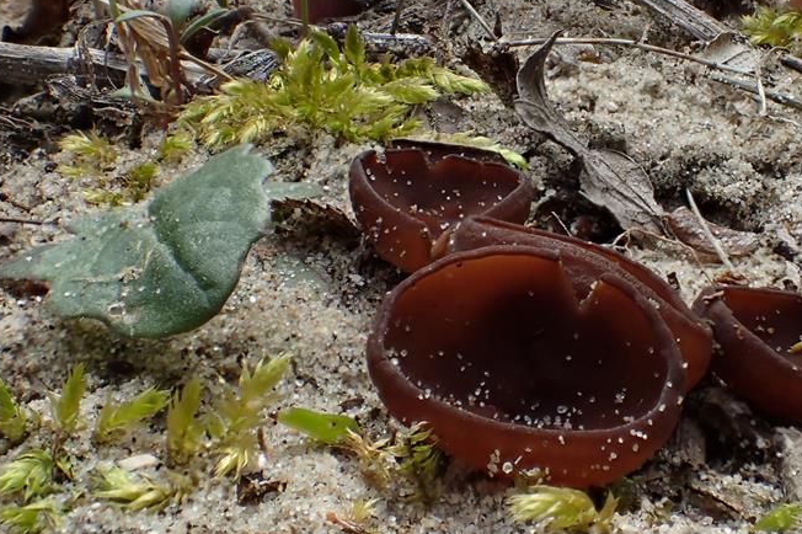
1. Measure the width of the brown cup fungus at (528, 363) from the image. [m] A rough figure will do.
About 0.03 meters across.
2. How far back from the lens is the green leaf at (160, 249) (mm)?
132 millimeters or so.
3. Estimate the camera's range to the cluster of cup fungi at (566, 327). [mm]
About 133 millimeters.
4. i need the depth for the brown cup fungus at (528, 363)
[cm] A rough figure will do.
Estimated at 13 centimeters.
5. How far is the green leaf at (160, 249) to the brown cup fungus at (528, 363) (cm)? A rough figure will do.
My estimate is 3 centimeters.
